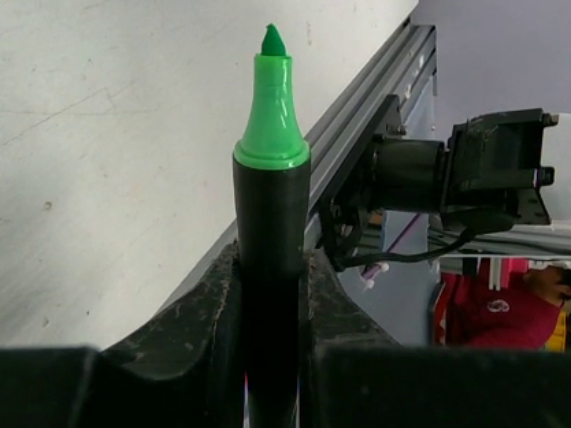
**Does the gap between the lens and the spot at pixel (175,345) exceed 20 cm? Yes or no?**
No.

**Does the gap between the lens and the spot at pixel (96,285) exceed 12 cm? Yes or no?**
Yes.

**Does the gap between the lens and the spot at pixel (429,309) exceed 42 cm? Yes or no?**
Yes.

**Does the gap between the lens and the spot at pixel (518,214) exceed 18 cm? Yes or no?**
Yes.

**Does the gap between the lens and the spot at pixel (212,25) exceed 60 cm? Yes or no?**
No.

**Does the gap between the lens and the spot at pixel (373,78) exceed 40 cm? Yes or no?**
Yes.

